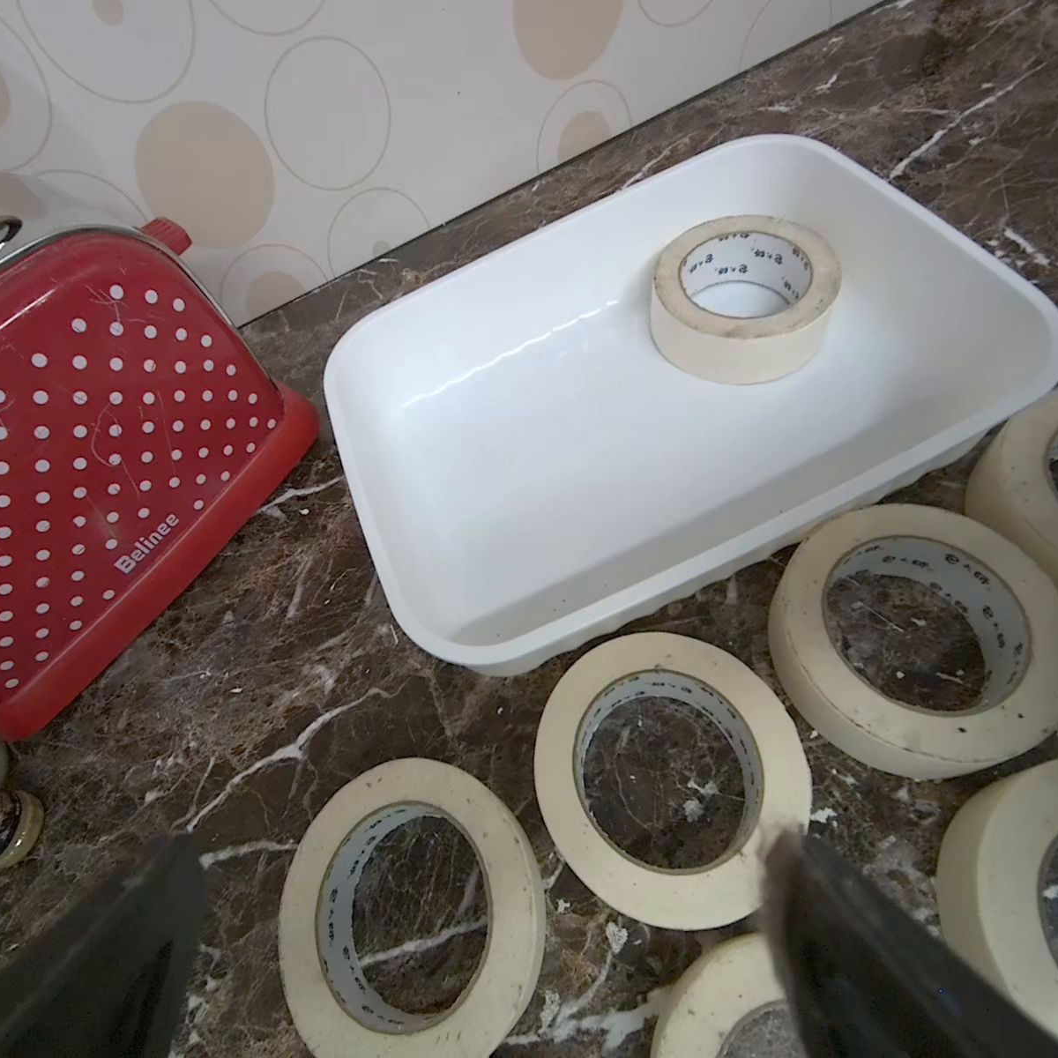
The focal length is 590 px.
The red white-dotted toaster at x=10, y=495 lies at roughly 299mm from the camera.
The white storage box at x=511, y=458 is roughly 352mm across.
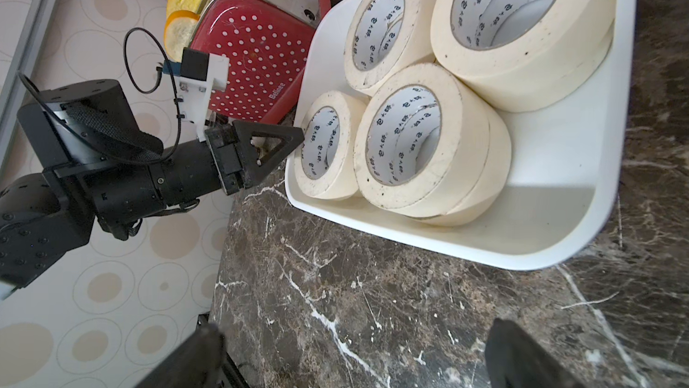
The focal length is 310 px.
The piles at x=473, y=159 lies at roughly 219mm from the camera.
The piles at x=473, y=159 is roughly 130mm across.
